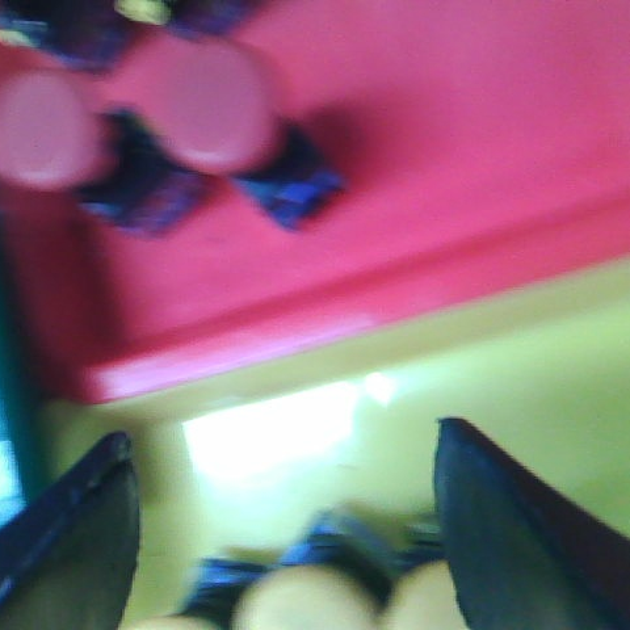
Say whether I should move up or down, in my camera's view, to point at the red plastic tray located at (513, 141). Up.
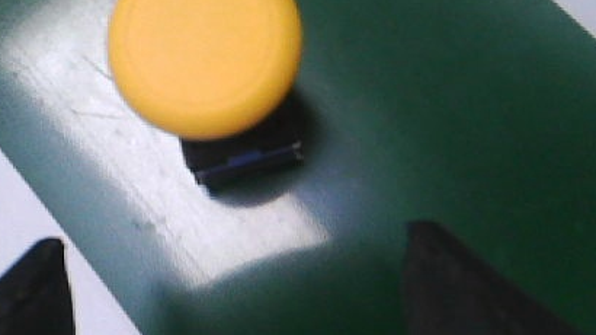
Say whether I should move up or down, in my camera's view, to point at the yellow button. Up.
